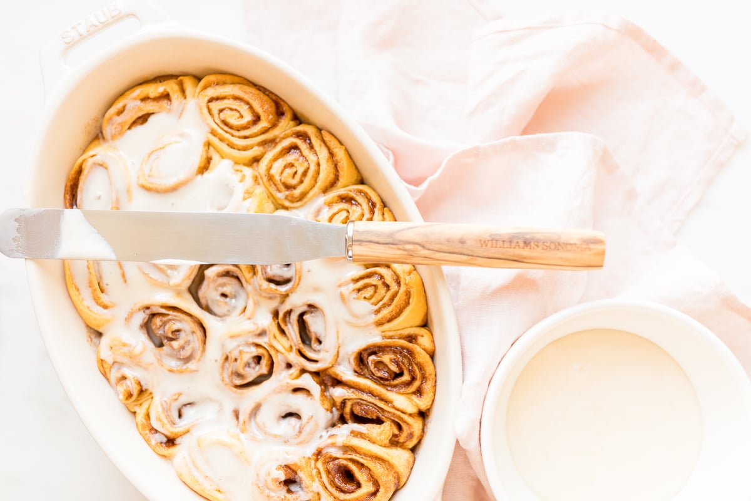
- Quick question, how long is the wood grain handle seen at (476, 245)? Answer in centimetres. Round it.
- 13 cm
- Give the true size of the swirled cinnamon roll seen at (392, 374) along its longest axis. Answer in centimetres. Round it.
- 6 cm
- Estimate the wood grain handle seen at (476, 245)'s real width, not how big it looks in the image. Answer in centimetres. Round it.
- 2 cm
